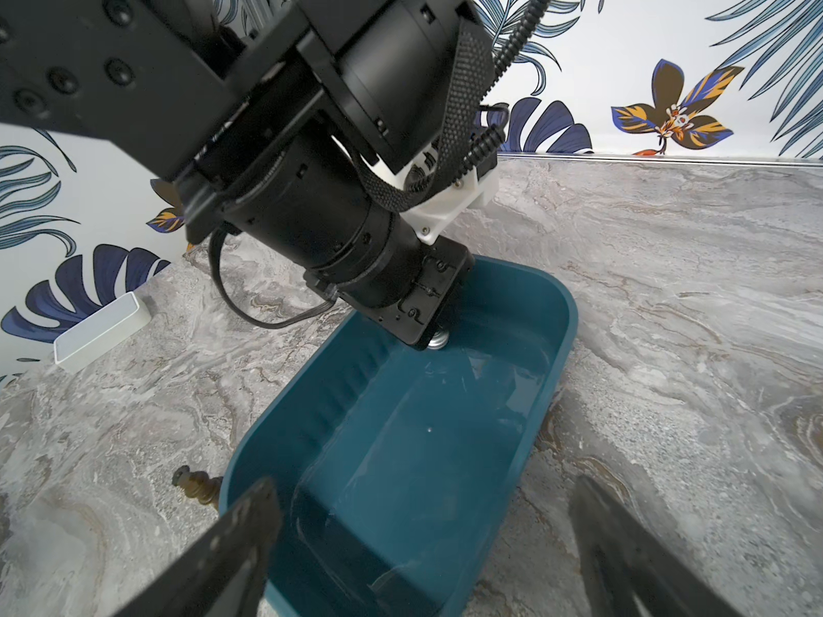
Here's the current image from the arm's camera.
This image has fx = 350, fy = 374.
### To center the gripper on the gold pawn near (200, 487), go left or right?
left

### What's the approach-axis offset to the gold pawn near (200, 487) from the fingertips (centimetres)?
9.4 centimeters

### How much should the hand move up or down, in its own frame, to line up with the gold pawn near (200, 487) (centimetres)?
down by 12.3 centimeters

